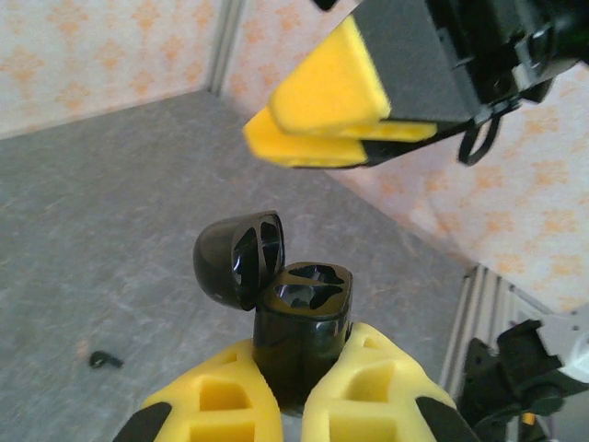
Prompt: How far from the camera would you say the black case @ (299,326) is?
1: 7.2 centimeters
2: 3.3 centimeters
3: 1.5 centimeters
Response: 1

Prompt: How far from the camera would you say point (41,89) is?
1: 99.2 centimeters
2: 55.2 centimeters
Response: 2

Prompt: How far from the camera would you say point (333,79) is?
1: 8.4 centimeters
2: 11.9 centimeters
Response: 2

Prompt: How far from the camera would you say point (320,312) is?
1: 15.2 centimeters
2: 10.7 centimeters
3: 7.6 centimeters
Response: 3

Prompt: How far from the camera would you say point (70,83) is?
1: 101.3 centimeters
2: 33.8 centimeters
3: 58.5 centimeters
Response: 3

